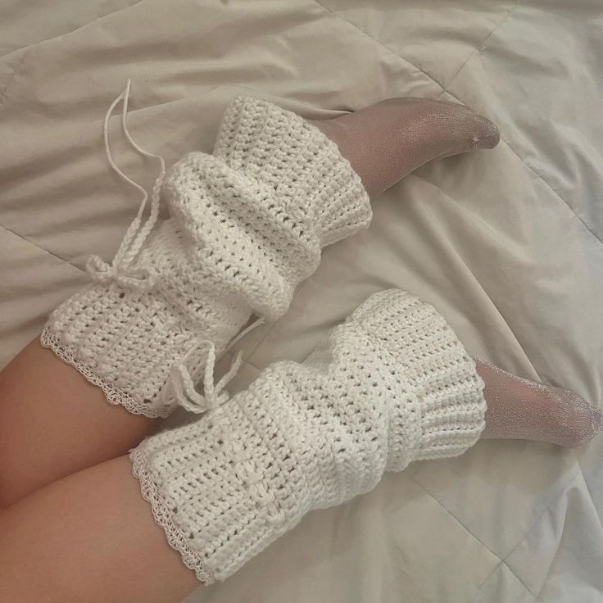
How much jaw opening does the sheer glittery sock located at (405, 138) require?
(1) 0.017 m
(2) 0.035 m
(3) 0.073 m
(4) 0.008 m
3
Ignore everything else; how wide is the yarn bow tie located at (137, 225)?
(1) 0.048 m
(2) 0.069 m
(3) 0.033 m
2
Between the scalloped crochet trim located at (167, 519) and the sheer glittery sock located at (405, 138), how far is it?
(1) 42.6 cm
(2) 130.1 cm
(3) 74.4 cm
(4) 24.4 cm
1
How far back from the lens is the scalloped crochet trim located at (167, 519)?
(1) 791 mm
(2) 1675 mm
1
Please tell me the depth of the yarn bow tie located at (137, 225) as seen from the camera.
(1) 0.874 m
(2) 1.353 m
1
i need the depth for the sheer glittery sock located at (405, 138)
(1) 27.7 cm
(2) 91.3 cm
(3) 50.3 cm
2
